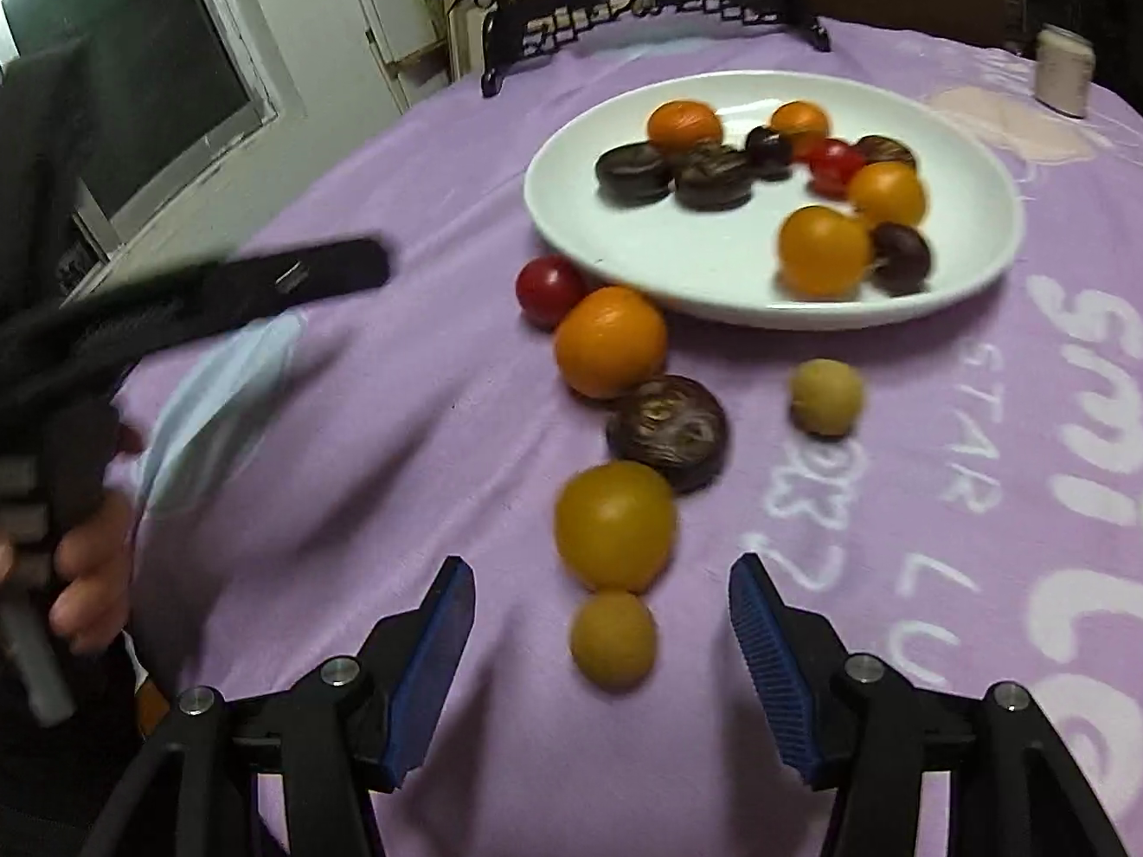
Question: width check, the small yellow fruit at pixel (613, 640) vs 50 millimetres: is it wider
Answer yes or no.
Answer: No.

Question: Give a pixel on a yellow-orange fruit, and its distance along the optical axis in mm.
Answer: (614, 524), 135 millimetres

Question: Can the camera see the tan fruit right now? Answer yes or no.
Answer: Yes.

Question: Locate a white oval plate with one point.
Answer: (959, 151)

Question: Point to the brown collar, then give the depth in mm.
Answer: Brown collar not visible.

